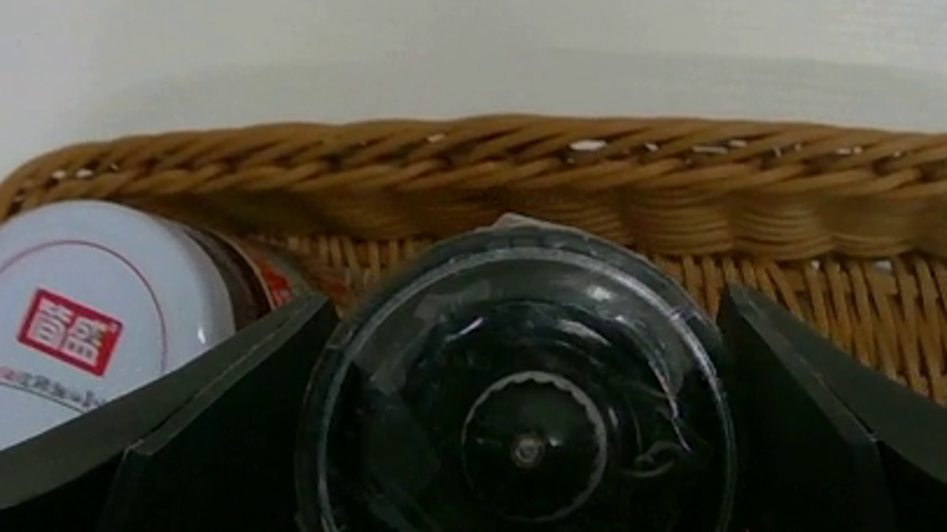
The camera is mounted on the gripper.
Horizontal alignment with the white-lidded jar at (75,327) requires moving which way, left or right?
A) right B) left
B)
I want to know the distance between the gripper fingertips and the dark-lidded bottle at (518,451).
A) 2.2 centimetres B) 3.7 centimetres C) 1.3 centimetres
B)
